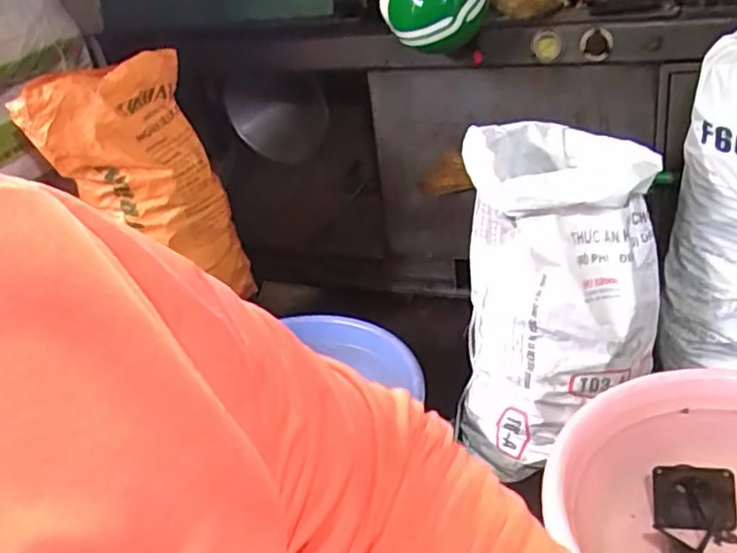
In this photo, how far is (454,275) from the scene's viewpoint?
6.706ft

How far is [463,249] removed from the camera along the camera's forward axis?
195.6 cm

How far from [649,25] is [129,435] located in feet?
5.720

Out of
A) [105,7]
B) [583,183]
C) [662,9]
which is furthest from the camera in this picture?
[105,7]

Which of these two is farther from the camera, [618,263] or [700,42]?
[700,42]

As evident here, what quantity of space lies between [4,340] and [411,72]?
1.747 metres

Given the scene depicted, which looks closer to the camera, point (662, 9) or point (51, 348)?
point (51, 348)

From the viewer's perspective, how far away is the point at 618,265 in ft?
4.021

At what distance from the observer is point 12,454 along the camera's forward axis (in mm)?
181

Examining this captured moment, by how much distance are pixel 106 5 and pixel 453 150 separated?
1.360 m

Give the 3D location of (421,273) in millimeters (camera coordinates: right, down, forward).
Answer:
(173, -12, 2131)

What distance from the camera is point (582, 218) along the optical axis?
121.0 cm

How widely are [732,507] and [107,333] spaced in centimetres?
77.8

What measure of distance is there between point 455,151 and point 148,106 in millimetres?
840

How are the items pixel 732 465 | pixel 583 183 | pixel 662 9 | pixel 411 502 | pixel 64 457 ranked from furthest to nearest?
1. pixel 662 9
2. pixel 583 183
3. pixel 732 465
4. pixel 411 502
5. pixel 64 457

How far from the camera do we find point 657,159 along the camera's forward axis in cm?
121.3

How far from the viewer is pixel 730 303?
1.312m

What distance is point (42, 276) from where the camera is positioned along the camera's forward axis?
0.197 m

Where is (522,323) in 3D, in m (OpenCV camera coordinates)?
(0.307, 0.093, 1.308)

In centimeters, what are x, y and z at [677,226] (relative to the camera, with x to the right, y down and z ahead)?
(70.6, -11.4, 146.5)

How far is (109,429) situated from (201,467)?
3.6 centimetres

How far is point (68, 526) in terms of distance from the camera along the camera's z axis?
0.603ft

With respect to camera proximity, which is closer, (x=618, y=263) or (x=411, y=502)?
(x=411, y=502)
